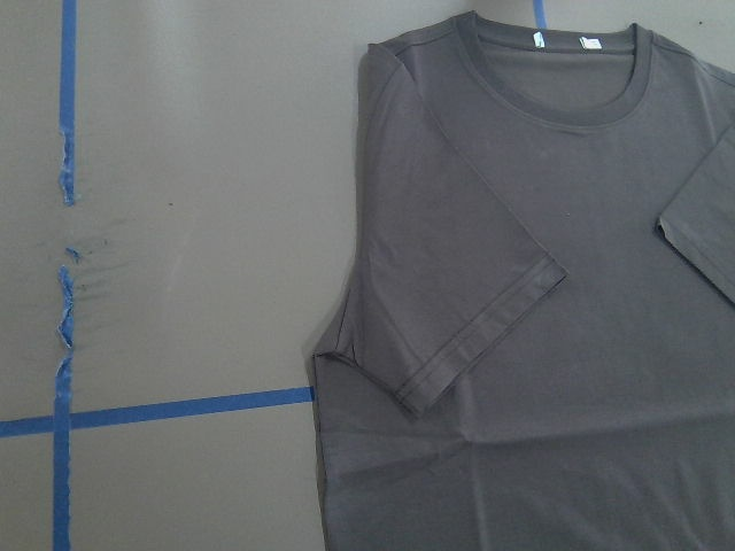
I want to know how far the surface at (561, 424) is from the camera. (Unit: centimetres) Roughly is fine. Approximately 40 cm.
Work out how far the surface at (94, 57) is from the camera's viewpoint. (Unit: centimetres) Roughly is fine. 40 cm from the camera.
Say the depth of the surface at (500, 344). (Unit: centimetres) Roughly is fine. Approximately 40 cm.
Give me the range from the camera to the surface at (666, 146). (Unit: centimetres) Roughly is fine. 49 cm, roughly.
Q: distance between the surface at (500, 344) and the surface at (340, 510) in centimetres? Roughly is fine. Just about 16 cm.
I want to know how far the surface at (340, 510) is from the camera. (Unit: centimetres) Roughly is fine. It's about 35 cm away.
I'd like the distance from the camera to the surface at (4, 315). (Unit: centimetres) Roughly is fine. The surface at (4, 315) sits about 34 cm away.
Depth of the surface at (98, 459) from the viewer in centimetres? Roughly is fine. The surface at (98, 459) sits about 33 cm away.
